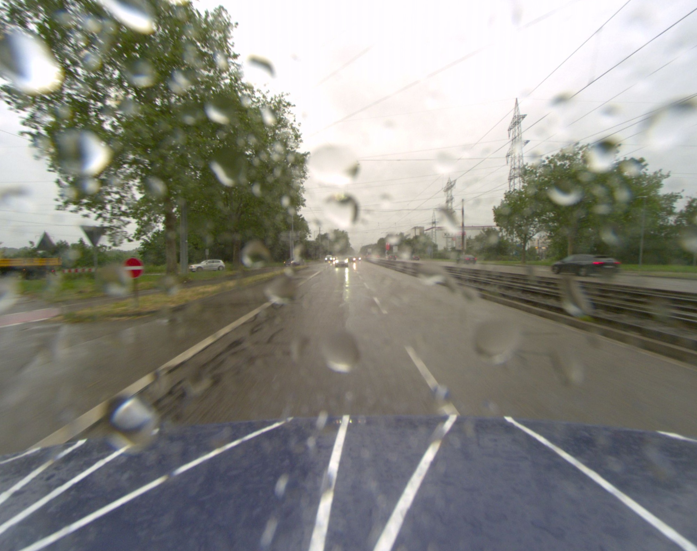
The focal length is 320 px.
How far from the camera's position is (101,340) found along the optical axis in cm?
664

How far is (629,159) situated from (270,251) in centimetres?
5426

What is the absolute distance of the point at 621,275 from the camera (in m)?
18.0

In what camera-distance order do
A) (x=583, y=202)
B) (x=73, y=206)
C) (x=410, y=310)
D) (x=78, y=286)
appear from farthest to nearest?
(x=583, y=202) → (x=78, y=286) → (x=73, y=206) → (x=410, y=310)

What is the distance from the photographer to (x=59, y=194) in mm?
14639

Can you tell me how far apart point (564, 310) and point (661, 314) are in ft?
7.08

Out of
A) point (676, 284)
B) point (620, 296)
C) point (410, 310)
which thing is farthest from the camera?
point (676, 284)

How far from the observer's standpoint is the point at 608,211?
30.8m

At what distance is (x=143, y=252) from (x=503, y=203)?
5831cm

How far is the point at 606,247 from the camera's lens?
162ft

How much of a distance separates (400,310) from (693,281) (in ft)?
68.3

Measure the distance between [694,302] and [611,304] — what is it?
2.33 meters

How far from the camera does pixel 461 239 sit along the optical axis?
69069mm

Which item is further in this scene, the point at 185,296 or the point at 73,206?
the point at 73,206

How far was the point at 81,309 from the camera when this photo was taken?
35.6 ft

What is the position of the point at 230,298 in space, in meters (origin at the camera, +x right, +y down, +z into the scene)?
(-4.72, 0.91, 12.67)

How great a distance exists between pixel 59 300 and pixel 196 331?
9.87 m

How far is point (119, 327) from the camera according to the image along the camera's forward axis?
327 inches

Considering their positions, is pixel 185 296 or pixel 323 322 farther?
pixel 185 296

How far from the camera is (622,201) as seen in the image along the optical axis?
30.5 m

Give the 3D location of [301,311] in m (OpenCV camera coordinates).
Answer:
(-1.41, 1.04, 9.48)

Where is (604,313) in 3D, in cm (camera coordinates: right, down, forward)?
(690, 101, 864)

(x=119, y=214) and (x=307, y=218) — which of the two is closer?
(x=119, y=214)
